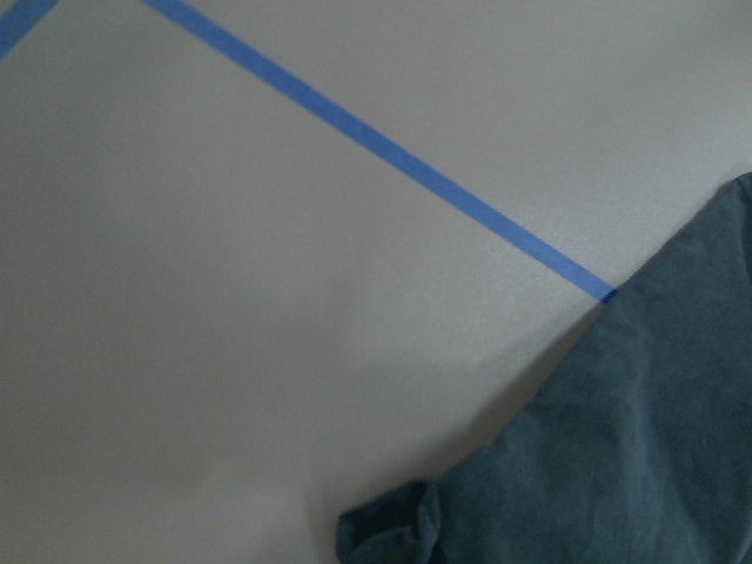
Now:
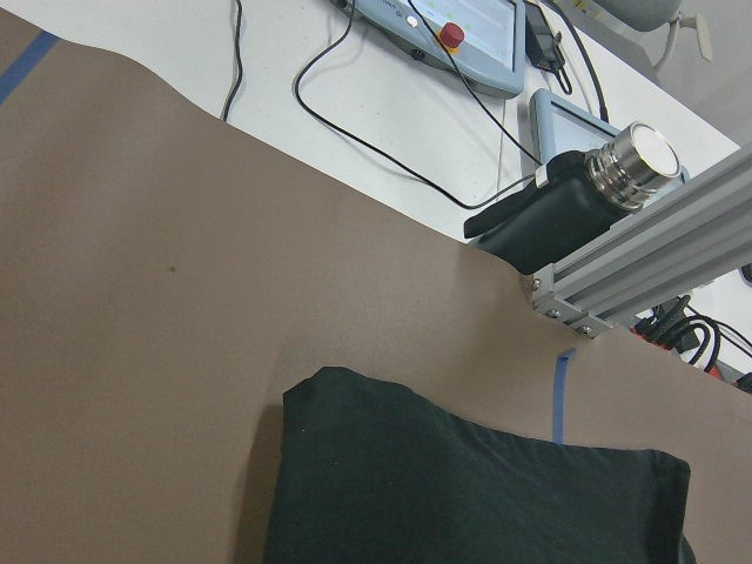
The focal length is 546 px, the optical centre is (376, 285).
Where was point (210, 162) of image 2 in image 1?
out of view
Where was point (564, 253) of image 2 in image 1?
out of view
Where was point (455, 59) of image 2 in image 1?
out of view
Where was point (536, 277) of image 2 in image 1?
out of view
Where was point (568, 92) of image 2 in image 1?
out of view
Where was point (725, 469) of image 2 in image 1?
out of view
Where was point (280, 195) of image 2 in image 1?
out of view
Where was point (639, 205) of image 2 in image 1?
out of view
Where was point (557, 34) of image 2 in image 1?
out of view
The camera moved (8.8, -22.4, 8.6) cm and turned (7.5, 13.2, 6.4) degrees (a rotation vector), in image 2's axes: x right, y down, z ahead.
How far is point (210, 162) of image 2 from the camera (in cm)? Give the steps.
Match in image 1: out of view, so can't triangulate
Depth ~ 34.3 cm
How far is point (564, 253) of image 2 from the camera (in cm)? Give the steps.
Match in image 1: out of view, so can't triangulate
Depth ~ 42.6 cm
